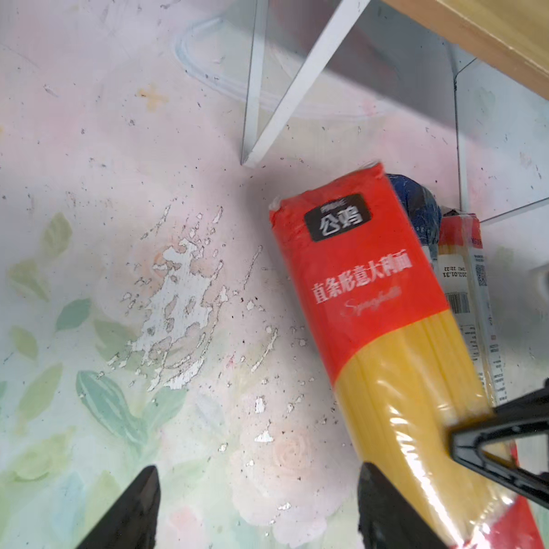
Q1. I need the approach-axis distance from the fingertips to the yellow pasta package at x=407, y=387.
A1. 0.070 m

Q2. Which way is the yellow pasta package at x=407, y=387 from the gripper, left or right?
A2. right

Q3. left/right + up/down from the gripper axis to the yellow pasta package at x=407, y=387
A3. 0.084 m to the right, 0.035 m down

